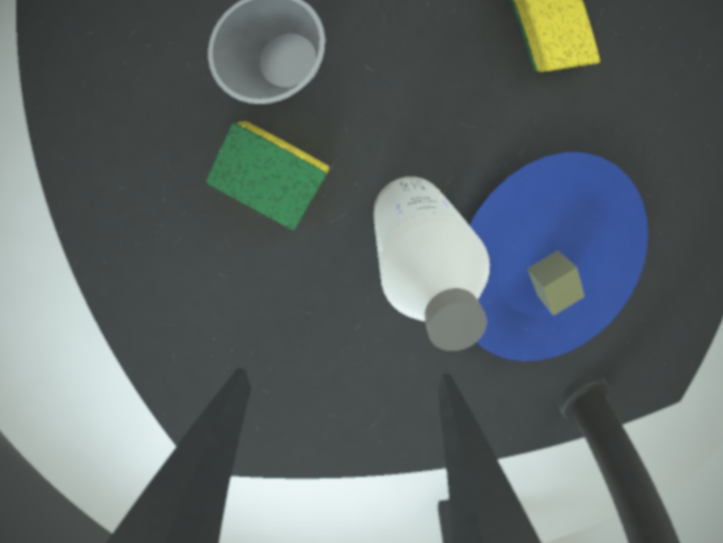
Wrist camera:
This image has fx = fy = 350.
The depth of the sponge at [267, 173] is 27.6 cm.
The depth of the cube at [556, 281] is 30.8 cm.
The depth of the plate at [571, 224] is 32.4 cm.
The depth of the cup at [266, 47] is 24.9 cm.
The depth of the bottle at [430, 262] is 18.4 cm.
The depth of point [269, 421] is 46.9 cm.
